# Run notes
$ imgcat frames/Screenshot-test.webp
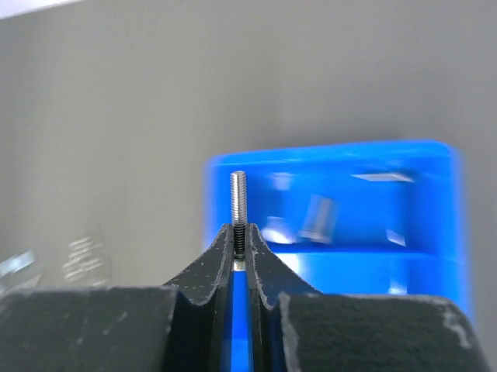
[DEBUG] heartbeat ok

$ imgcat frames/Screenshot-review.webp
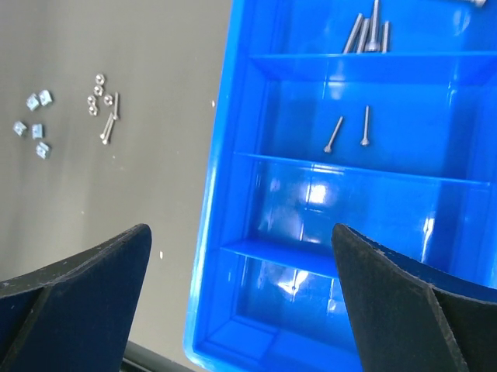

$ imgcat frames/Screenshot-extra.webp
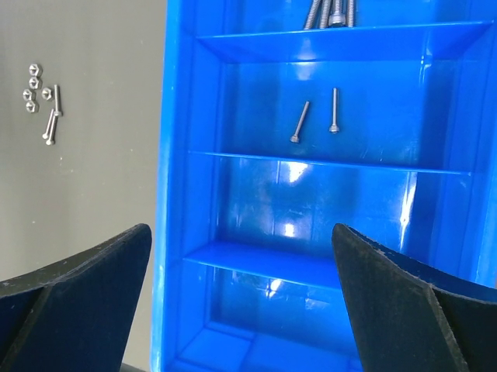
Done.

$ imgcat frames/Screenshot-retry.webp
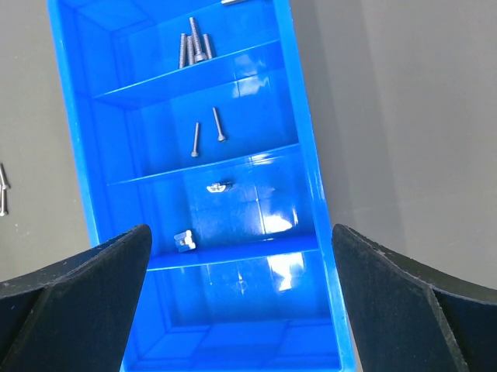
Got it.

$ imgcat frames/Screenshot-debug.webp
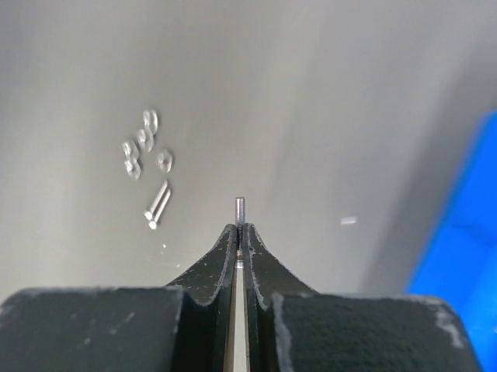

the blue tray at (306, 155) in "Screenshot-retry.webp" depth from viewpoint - 8.2in
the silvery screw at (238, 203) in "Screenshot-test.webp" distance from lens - 5.3in
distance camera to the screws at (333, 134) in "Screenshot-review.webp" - 10.9in
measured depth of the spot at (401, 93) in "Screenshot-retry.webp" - 10.5in
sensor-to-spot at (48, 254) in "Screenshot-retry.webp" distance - 15.0in
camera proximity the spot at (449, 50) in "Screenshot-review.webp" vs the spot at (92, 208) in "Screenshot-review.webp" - The spot at (449, 50) in "Screenshot-review.webp"
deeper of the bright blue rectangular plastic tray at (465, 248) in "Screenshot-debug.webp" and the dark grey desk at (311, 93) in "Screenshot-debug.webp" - The dark grey desk
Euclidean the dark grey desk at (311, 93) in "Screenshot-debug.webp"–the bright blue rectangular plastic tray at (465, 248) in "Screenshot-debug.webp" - 5.8in
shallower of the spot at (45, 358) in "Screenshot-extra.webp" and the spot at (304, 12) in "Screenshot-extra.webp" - The spot at (45, 358) in "Screenshot-extra.webp"
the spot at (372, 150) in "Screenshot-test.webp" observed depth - 9.8in
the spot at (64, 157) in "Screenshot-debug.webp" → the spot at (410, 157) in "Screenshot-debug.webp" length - 11.6in
